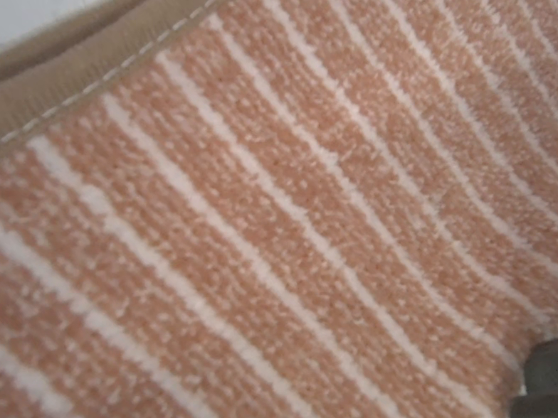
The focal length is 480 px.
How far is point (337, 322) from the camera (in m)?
0.104
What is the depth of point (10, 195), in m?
0.084
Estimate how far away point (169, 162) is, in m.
0.095
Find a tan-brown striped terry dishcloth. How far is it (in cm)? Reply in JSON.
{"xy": [203, 259], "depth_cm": 9.5}
